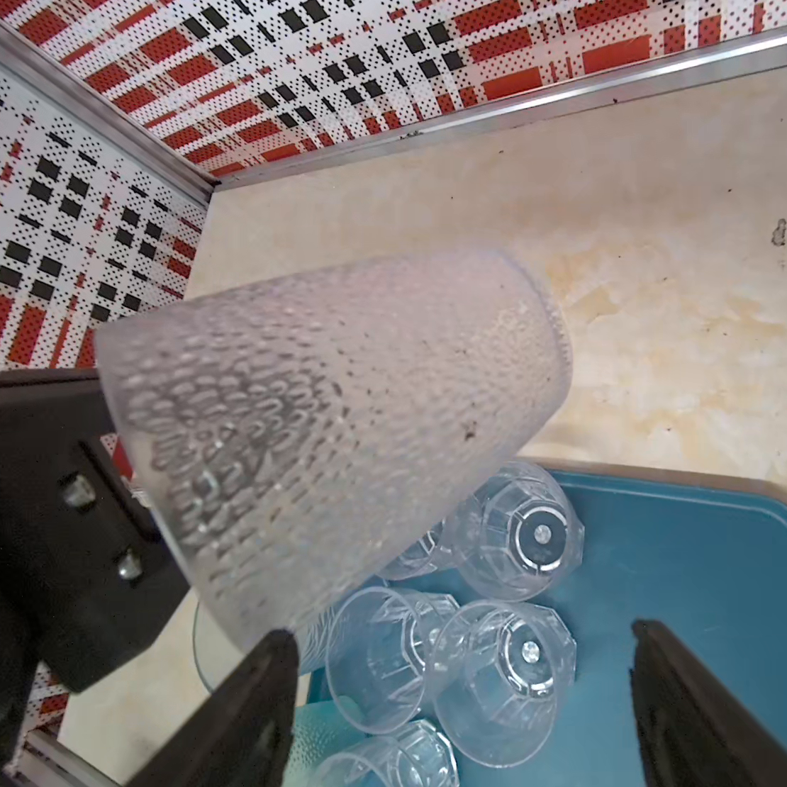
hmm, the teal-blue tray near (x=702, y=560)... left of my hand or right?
right
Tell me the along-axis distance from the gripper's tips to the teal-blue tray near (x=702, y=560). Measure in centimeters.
19.3 cm
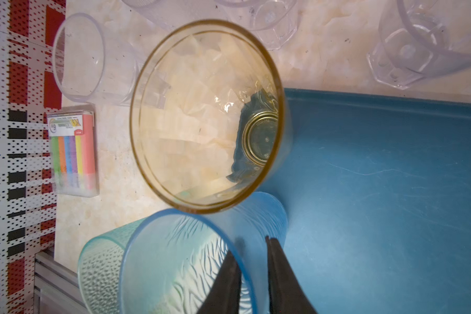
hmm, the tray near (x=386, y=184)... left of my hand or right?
right
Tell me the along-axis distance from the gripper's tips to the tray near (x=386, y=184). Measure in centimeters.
8.7 cm
